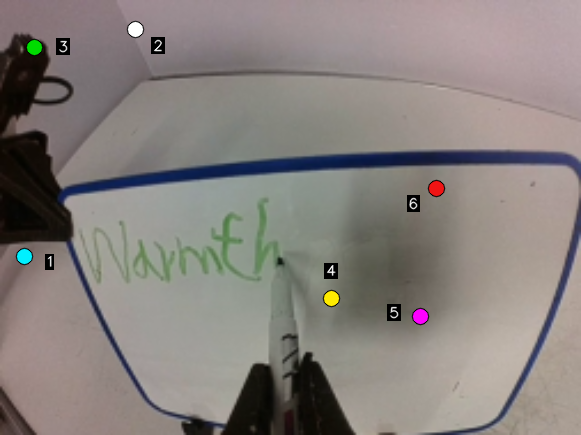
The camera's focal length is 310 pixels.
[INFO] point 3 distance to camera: 13.0 cm.
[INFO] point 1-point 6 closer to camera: Point 6.
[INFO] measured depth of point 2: 64.4 cm.
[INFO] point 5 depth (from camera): 14.3 cm.
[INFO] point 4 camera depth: 14.8 cm.
